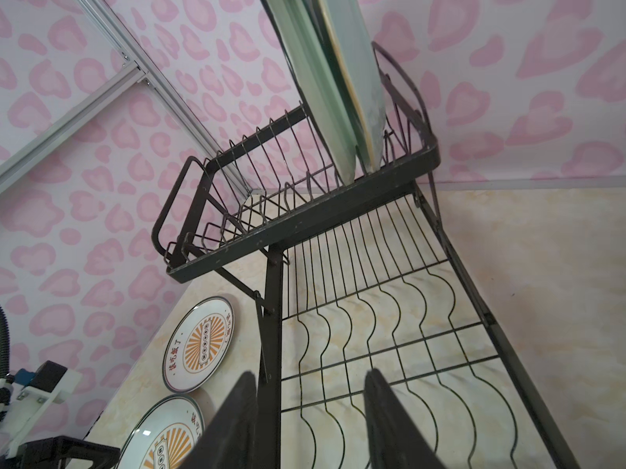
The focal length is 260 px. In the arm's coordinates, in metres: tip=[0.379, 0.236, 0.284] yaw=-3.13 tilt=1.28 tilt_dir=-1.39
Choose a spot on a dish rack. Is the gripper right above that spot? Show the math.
Dish rack: at (373, 300)
Spot straight below the gripper: (441, 467)
Error right in the image ≈ -0.038 m
Error up in the image ≈ 0.190 m
Image right, in the arm's axes = (cos(yaw), sin(yaw)) = (cos(-3.13), sin(-3.13)) = (-1.000, -0.012)
Image up, in the arm's axes = (-sin(yaw), cos(yaw)) = (0.012, -1.000)
Move = error right · image right + error up · image up = -0.038 · (-1.000, -0.012) + 0.190 · (0.012, -1.000) = (0.040, -0.190) m
New position = tip + move = (0.379, 0.236) + (0.040, -0.190) = (0.419, 0.046) m
Length of the move = √(0.040² + (-0.190)²) = 0.194 m
Lined up (within 0.02 m)? 0.194 ≥ 0.02, so no
